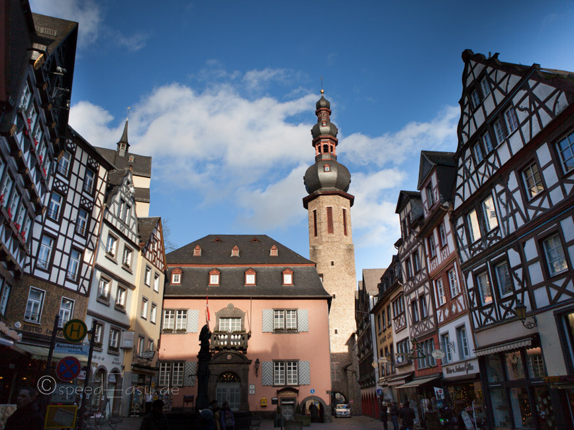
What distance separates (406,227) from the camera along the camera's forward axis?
83.6ft

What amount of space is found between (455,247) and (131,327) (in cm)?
1715

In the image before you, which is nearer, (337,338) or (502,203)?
(502,203)

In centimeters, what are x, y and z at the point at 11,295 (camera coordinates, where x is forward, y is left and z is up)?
(1587, 965, -282)

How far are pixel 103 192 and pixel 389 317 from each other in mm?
19737

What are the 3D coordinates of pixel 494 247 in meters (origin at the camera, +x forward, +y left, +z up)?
(15.28, -7.25, -1.12)

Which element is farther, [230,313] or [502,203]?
[230,313]

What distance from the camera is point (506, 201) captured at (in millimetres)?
14708

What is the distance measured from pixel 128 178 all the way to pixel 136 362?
33.2 feet

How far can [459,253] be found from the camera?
59.2 feet

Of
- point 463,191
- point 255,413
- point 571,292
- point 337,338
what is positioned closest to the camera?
point 571,292

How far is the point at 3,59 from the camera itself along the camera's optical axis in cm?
1245

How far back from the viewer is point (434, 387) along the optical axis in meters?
17.8

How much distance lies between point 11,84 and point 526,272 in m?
16.3

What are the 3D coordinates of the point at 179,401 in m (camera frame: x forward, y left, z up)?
(27.66, 6.66, -11.52)

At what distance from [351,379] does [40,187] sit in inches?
1358

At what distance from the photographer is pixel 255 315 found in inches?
1189

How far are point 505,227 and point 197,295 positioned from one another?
2144 cm

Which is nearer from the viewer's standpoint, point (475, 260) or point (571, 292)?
point (571, 292)

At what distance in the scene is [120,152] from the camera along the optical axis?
1759 inches

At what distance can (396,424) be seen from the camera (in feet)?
60.1

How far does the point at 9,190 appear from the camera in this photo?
563 inches

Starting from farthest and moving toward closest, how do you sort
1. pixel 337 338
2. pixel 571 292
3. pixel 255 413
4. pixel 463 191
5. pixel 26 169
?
pixel 337 338, pixel 255 413, pixel 463 191, pixel 26 169, pixel 571 292
